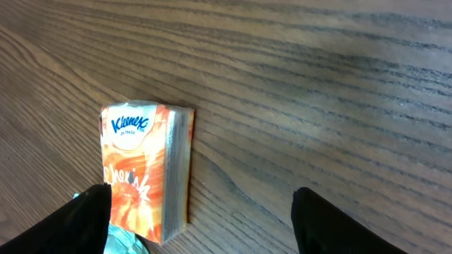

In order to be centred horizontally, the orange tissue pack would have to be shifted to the right.
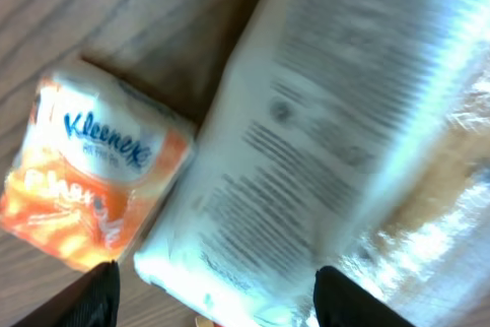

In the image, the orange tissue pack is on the left.
